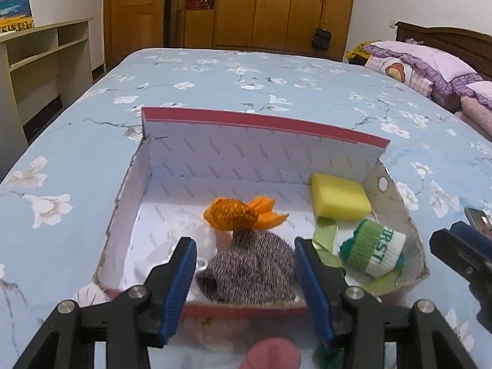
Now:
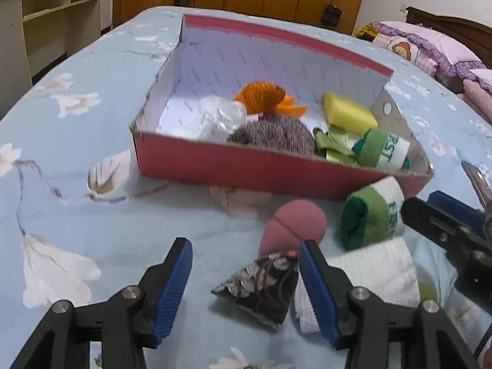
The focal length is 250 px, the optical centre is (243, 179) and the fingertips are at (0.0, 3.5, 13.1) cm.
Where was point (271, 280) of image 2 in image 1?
out of view
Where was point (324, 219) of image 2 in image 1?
[297, 360]
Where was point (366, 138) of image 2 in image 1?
[356, 237]
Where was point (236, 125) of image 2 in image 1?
[203, 263]
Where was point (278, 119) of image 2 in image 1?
[252, 242]
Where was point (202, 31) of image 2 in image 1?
[166, 124]
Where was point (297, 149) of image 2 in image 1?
[271, 287]
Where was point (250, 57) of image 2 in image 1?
[223, 147]
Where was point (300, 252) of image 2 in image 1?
out of view
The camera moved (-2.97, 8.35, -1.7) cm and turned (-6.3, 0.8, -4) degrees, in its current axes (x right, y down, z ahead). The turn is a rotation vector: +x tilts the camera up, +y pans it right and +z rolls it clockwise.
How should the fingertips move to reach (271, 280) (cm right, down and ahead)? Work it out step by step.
Same point in image 1: out of view, so can't triangulate
Estimated depth ≈ 12.5 cm
Right of the camera ≈ 1.5 cm
Down from the camera ≈ 5.4 cm
Offset = (right, down, depth) - fingertips = (1.5, 5.4, 12.5) - (0.0, 3.5, 13.1) = (1.5, 1.9, -0.6) cm
Between the fingers? maybe
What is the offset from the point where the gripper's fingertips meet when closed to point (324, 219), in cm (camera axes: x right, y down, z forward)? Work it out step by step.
Same point in image 1: (297, 360)
Lens distortion: too large to triangulate
Estimated depth ≈ 16.7 cm
Right of the camera ≈ 5.7 cm
Down from the camera ≈ 2.8 cm
Offset = (right, down, depth) - fingertips = (5.7, 2.8, 16.7) - (0.0, 3.5, 13.1) = (5.7, -0.7, 3.6) cm
Between the fingers? no
